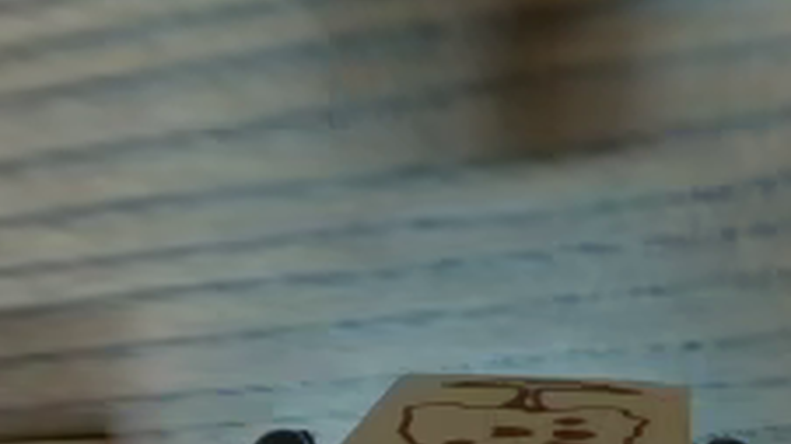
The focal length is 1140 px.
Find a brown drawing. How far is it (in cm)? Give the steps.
Position in the image: (526, 435)
Edges: (400, 426), (649, 426)
Apparent size = 649 - 400 = 249 px
Actual size ≈ 2.3 cm
Depth = focal length × actual size / apparent size = 1140 × 2.3 / 249 = 10.5 cm
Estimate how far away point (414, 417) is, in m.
0.106
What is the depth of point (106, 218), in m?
0.154
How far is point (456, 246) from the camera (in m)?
0.155
